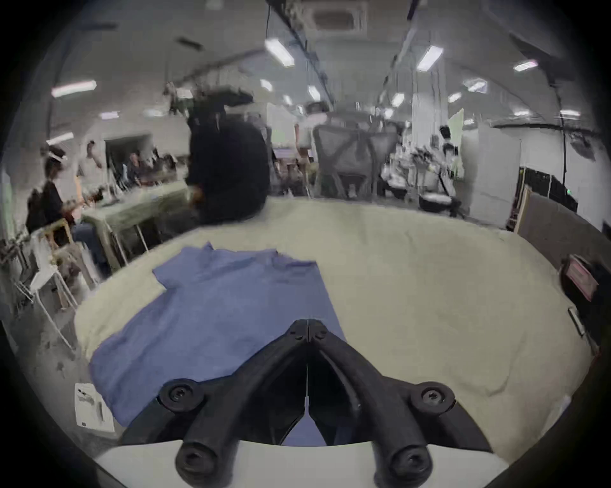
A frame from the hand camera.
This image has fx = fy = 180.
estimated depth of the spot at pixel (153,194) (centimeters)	103.3
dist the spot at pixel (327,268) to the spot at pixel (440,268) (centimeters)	33.1
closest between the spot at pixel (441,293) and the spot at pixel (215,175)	spot at pixel (441,293)
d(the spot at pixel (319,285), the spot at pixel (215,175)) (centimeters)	58.4
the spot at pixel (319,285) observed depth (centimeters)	37.3
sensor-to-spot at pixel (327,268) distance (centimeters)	42.8
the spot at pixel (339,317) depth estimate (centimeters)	29.8
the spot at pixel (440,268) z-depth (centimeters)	42.3
